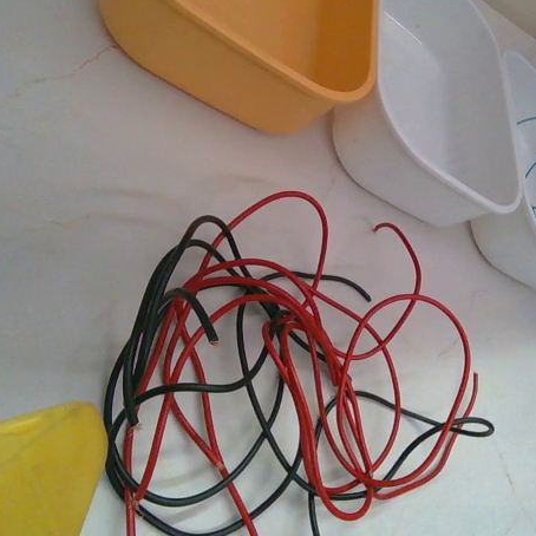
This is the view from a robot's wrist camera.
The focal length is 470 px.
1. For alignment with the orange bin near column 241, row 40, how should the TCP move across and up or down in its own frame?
Left 45 millimetres; up 67 millimetres.
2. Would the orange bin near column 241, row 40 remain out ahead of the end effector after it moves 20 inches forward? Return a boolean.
False
